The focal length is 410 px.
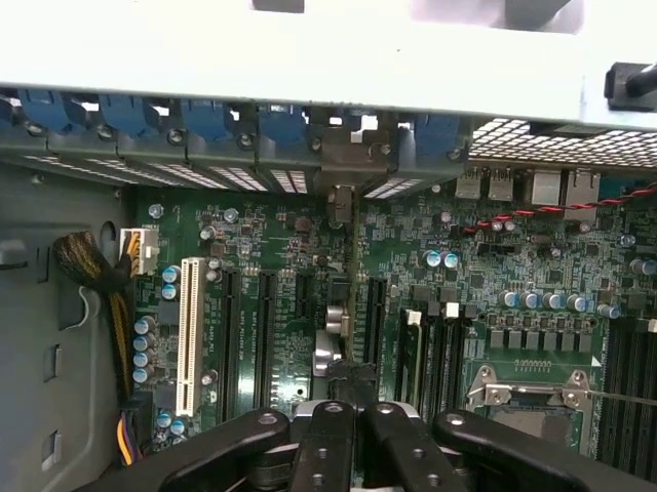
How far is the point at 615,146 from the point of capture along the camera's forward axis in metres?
0.16

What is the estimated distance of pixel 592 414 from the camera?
0.781ft

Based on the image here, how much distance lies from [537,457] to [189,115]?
115mm

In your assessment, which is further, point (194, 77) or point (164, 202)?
point (164, 202)

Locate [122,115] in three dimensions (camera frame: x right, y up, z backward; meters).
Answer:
(-0.053, 0.035, -0.104)

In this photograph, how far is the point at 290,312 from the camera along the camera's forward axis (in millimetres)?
230

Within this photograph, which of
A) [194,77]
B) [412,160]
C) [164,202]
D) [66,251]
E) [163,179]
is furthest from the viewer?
[164,202]

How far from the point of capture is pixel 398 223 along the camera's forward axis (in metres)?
0.23

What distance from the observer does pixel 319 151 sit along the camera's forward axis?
118mm

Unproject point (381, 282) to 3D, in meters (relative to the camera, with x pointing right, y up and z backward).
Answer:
(0.030, -0.017, -0.225)

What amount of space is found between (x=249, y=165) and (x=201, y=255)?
11.7 centimetres

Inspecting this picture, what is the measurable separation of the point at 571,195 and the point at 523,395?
11.7 centimetres

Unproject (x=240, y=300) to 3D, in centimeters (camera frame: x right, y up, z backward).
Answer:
(-4.9, -2.8, -22.8)

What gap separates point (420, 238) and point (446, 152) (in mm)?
116

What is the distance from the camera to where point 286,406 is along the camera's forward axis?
0.760 feet

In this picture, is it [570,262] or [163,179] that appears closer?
[163,179]

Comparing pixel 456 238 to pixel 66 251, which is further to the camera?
pixel 456 238

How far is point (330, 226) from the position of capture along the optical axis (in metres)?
0.23

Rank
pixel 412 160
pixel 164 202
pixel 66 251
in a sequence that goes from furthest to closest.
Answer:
pixel 164 202 > pixel 66 251 > pixel 412 160

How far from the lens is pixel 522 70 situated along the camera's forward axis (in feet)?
0.26

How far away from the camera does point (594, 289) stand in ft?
0.77

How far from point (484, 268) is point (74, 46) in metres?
0.21

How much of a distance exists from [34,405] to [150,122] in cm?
13.0
